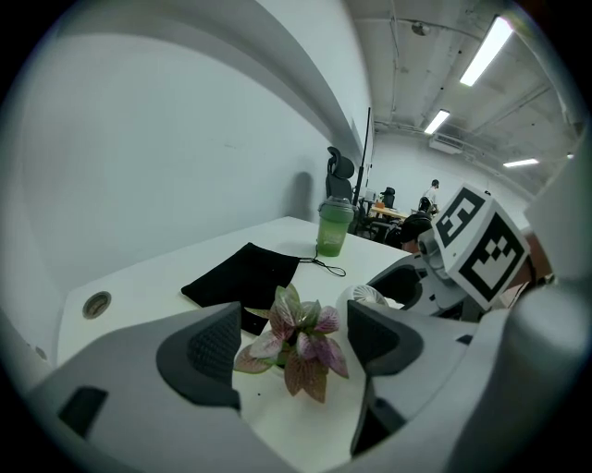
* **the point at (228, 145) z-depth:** 15 in
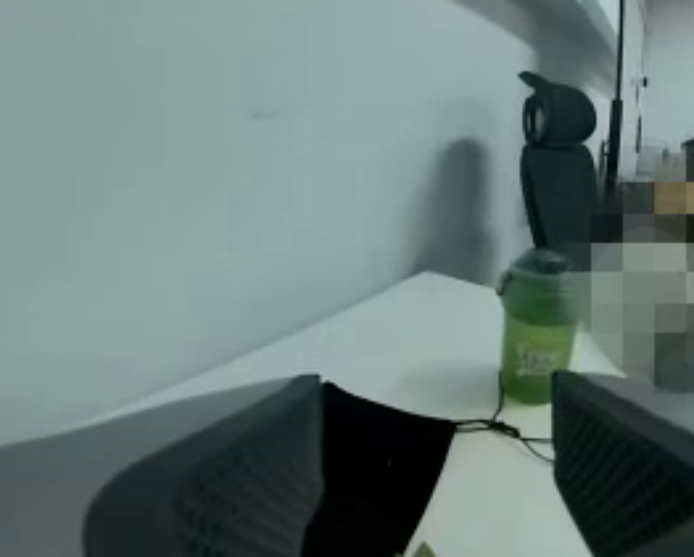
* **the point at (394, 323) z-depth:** 23 in
